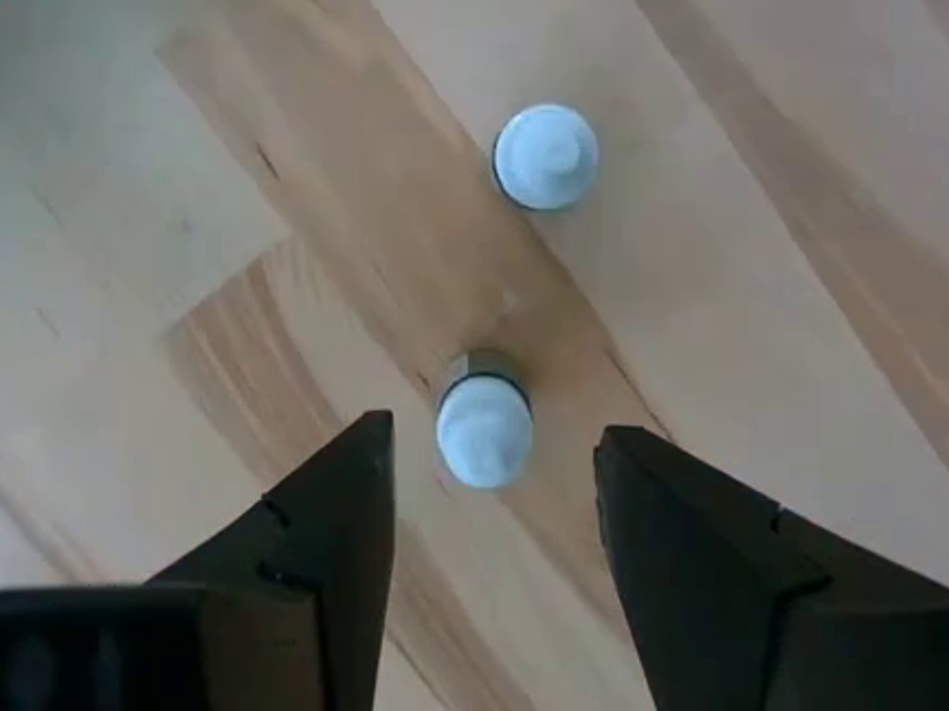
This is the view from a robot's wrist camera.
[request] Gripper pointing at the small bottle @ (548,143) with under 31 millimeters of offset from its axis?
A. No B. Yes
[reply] A. No
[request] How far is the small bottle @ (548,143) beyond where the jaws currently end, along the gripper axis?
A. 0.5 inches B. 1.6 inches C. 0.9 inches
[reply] C. 0.9 inches
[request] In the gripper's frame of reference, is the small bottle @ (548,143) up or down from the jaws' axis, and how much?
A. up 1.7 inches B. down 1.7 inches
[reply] A. up 1.7 inches
